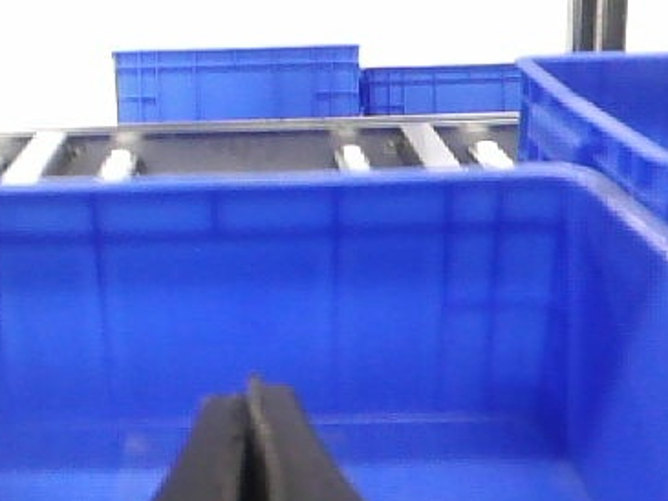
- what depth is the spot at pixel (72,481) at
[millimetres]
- 502 mm
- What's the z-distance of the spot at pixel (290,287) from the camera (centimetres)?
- 52.4 cm
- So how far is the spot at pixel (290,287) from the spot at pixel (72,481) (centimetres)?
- 16.5 cm
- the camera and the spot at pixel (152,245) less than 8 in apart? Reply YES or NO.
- NO
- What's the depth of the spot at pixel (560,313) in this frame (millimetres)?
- 530 mm
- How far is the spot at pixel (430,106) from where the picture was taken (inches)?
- 70.2 in
